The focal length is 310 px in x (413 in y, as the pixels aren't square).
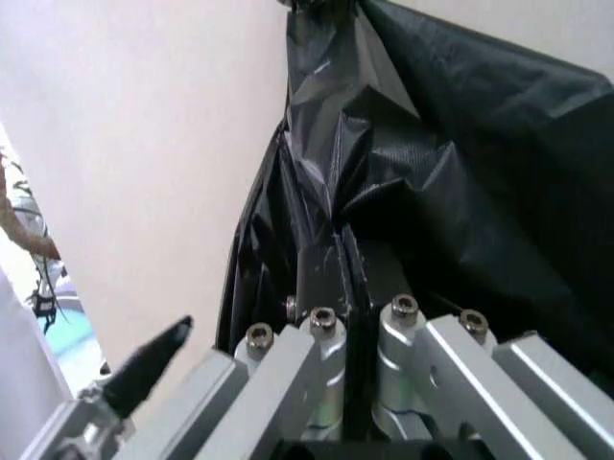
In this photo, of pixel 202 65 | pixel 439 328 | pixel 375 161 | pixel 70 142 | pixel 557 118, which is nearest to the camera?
pixel 439 328

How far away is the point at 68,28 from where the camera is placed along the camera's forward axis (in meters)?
0.374

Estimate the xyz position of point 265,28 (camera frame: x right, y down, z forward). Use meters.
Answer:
(-0.034, -0.140, 0.284)

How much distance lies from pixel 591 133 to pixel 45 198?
646mm

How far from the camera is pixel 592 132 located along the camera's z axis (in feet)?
0.624

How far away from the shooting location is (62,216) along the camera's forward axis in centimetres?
47.2

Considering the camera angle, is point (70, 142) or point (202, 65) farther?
point (70, 142)

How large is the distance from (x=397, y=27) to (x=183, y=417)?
232 mm

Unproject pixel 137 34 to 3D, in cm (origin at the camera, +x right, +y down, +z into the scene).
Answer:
(-18.1, -16.2, 34.0)

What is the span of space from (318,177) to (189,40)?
0.848ft

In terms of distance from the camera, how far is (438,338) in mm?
74

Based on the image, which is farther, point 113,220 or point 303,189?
point 113,220

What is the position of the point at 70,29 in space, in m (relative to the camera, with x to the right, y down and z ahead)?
(-0.281, -0.184, 0.373)

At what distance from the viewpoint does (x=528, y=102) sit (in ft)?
0.656

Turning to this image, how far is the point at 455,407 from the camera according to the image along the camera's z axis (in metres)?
0.070

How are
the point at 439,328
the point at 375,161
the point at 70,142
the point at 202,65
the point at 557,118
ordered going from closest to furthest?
the point at 439,328 → the point at 375,161 → the point at 557,118 → the point at 202,65 → the point at 70,142

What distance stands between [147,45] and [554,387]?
396 millimetres

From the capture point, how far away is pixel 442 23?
0.702 feet

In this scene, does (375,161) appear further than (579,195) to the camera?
No

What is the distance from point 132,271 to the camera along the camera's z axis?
443mm

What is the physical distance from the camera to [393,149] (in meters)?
0.128

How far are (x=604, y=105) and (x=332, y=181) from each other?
0.190m
